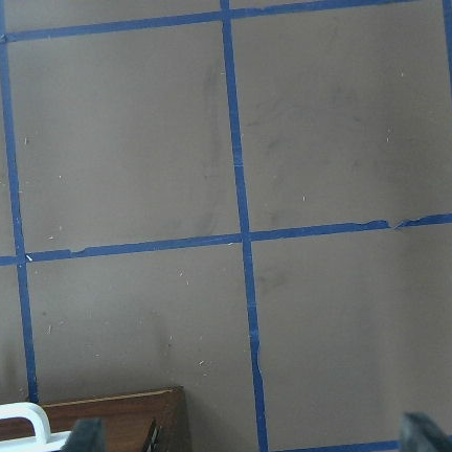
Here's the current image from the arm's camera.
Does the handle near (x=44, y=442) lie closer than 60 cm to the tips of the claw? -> yes
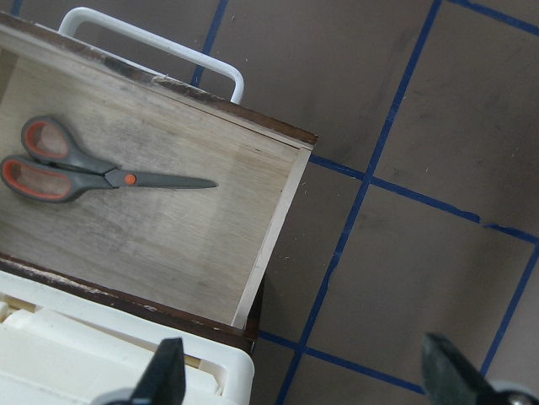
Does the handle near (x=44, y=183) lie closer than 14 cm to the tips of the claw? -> no
